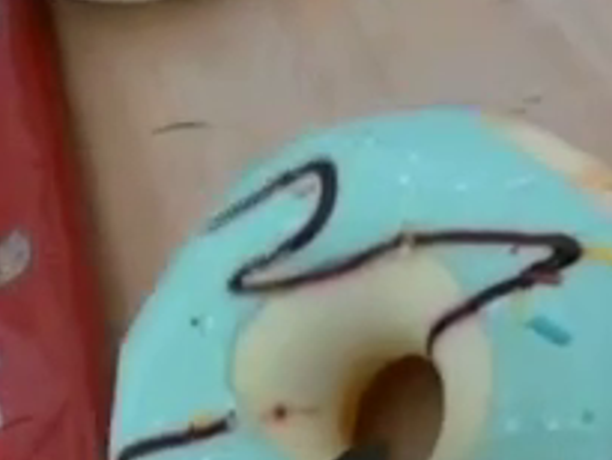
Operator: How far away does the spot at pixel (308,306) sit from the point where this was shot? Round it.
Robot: Approximately 5 inches.
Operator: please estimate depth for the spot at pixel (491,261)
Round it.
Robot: Roughly 4 inches from the viewpoint.
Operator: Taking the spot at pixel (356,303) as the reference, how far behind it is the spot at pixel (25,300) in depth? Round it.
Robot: 2 inches more distance.
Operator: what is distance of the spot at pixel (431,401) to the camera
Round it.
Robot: I'd estimate 5 inches.
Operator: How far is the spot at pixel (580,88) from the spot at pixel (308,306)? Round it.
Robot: Approximately 2 inches.
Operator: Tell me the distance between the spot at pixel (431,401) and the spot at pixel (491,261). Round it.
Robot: 1 inch
